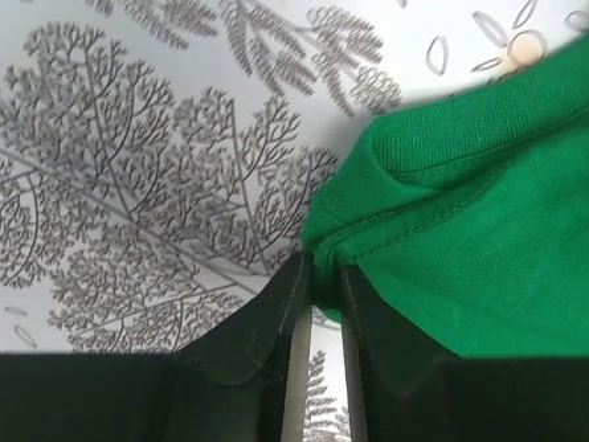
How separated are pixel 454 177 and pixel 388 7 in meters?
0.046

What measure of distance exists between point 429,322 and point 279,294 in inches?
2.43

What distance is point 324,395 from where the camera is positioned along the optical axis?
0.578 ft

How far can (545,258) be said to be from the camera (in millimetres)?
142

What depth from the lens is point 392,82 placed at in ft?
0.419

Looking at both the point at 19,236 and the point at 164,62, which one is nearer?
the point at 164,62

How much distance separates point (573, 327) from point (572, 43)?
8.3cm

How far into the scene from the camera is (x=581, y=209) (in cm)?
13.6

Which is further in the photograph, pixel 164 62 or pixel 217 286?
pixel 217 286

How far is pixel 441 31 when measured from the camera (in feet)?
0.400

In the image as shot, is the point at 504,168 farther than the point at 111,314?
No

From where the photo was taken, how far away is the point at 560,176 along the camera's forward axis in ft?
0.436

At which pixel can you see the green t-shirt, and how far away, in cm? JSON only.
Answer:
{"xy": [549, 226], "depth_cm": 13.9}

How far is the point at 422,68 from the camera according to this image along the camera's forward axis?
126 mm

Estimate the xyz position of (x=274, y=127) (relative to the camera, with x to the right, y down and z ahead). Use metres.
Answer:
(-0.005, -0.024, 0.133)

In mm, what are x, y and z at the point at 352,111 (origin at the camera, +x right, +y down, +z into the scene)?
(15, -28, 131)

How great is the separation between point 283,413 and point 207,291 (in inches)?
2.99

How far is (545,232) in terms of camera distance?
0.139 meters
